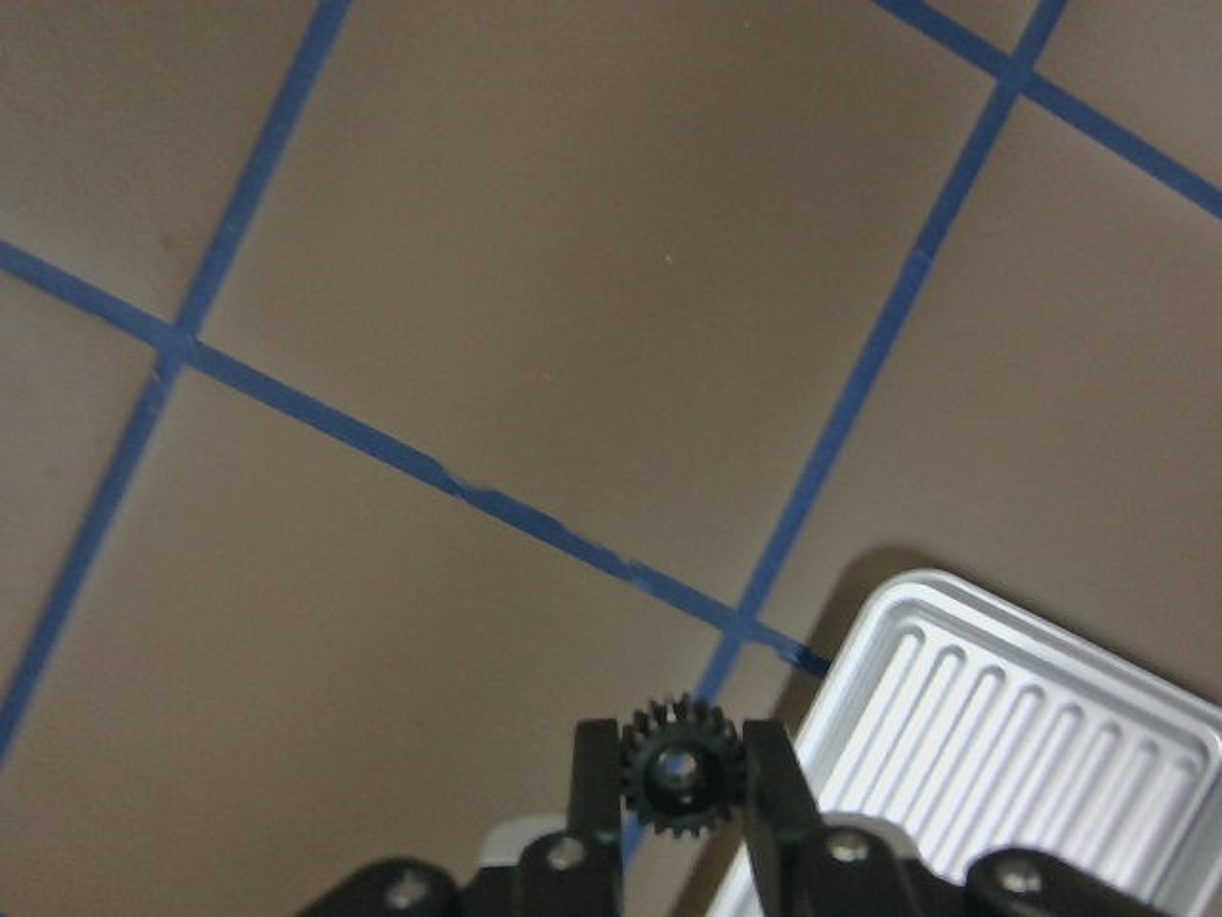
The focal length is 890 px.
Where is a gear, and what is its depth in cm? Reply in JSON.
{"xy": [680, 749], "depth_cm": 14.6}
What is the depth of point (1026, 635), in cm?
36.5
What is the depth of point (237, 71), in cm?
32.0
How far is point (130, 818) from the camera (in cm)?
34.9
